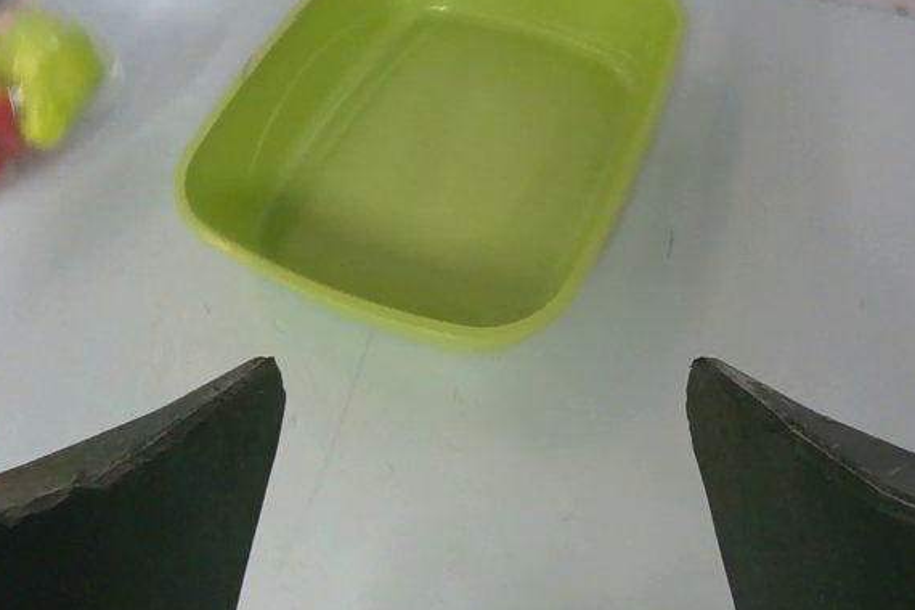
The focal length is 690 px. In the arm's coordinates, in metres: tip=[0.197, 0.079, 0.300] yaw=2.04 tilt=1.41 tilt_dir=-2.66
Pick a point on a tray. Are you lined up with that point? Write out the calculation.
Tray: pixel (413, 159)
Where the gripper would land if it went straight down: (515, 574)
Offset right in the picture ≈ -0.075 m
Offset up in the picture ≈ 0.304 m
Picture right, in the arm's axes = (cos(yaw), sin(yaw)) = (cos(2.04), sin(2.04)) = (-0.452, 0.892)
Picture up, in the arm's axes = (-sin(yaw), cos(yaw)) = (-0.892, -0.452)
Move = offset right × picture right + offset up × picture up = -0.075 × (-0.452, 0.892) + 0.304 × (-0.892, -0.452) = (-0.237, -0.204) m
Target = tip + move = (0.197, 0.079) + (-0.237, -0.204) = (-0.040, -0.125) m
Length of the move = √((-0.237)² + (-0.204)²) = 0.313 m
Lined up (within 0.02 m)? 0.313 ≥ 0.02, so no
